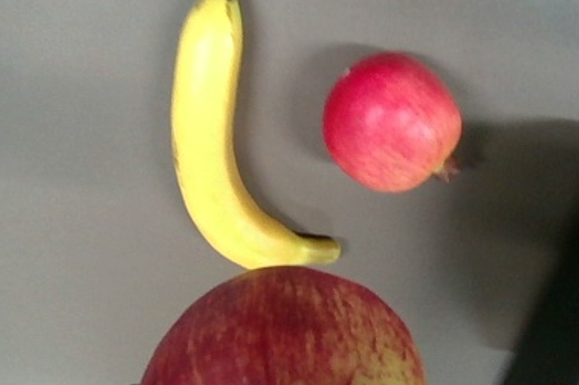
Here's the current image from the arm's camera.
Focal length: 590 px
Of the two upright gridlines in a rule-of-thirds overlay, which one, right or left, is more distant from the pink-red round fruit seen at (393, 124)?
left
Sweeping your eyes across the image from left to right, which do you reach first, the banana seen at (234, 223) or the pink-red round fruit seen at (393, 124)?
the banana
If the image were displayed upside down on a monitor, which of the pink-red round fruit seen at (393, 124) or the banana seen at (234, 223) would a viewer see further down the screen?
the pink-red round fruit
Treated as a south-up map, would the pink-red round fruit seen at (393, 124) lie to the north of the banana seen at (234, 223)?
no
